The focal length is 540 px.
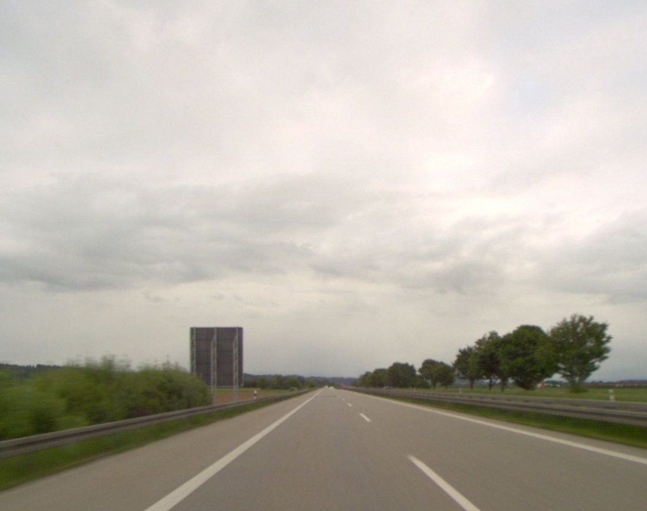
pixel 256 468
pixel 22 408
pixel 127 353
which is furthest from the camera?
pixel 127 353

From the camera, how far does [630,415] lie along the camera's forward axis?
14.2m

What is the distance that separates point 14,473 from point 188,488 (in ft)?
11.6

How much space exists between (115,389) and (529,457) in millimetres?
17868

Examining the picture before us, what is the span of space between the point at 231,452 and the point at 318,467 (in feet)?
12.3

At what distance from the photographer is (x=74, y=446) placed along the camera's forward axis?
1132cm

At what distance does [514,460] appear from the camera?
34.0 ft

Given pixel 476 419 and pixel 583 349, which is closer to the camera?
pixel 476 419

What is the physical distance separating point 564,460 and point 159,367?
26180mm

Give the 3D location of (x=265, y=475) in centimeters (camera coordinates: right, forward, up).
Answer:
(-110, 948, -403)

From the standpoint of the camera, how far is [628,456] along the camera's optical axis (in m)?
10.3

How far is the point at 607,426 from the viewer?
46.3ft

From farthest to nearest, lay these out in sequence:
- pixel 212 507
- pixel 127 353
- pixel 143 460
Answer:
pixel 127 353 → pixel 143 460 → pixel 212 507

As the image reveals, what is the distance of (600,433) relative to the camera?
46.7 ft

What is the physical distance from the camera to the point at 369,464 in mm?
10329

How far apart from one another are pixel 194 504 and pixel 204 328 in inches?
1551

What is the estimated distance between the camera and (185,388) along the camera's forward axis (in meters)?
29.7

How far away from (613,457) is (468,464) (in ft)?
10.1

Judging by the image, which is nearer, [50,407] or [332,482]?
[332,482]

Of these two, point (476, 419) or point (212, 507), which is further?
point (476, 419)

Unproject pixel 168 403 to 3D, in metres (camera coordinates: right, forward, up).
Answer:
(-8.14, 27.45, -7.61)

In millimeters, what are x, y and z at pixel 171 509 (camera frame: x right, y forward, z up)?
(-2132, 6956, -3460)

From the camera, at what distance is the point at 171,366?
30457mm
